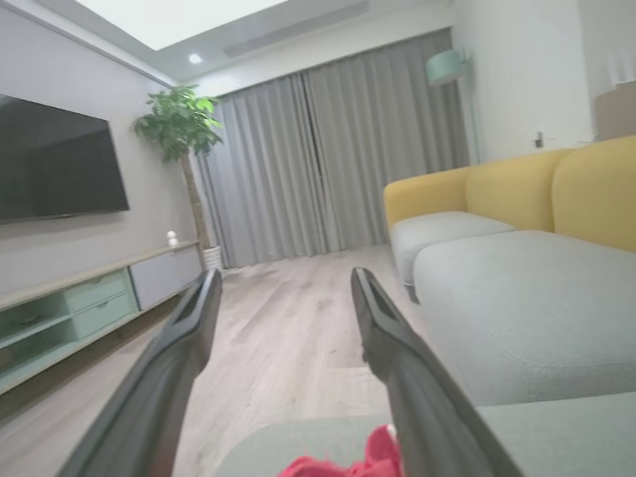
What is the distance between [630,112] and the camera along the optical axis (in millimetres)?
1441

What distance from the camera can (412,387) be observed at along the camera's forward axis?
0.067 m

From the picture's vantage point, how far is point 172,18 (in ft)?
8.209

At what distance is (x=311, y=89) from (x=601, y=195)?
3075 mm

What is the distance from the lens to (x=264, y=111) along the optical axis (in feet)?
12.324

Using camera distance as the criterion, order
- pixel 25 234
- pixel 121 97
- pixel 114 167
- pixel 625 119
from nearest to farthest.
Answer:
pixel 625 119 → pixel 25 234 → pixel 114 167 → pixel 121 97

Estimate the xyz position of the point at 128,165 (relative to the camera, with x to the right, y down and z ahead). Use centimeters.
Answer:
(-164.2, -64.3, 267.8)

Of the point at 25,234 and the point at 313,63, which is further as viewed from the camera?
the point at 313,63

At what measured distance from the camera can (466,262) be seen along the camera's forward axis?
1160 mm

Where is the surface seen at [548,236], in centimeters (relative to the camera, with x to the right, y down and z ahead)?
(88.1, -0.5, 132.2)

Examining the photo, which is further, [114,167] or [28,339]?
[114,167]

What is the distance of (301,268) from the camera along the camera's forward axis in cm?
324.4

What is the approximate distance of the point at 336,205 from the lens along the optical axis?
3805 millimetres

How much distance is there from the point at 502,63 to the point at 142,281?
2.984 meters

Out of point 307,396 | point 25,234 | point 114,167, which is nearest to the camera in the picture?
point 307,396

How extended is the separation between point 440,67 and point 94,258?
3238 mm

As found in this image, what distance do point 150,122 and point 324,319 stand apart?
7.991ft

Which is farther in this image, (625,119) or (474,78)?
(474,78)

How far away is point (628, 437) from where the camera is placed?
1.130 ft

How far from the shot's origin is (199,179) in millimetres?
3929

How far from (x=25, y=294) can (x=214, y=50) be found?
9.645 ft

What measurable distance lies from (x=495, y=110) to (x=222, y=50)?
8.658 feet

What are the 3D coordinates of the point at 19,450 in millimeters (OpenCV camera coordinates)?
(-1093, 783, 1003)
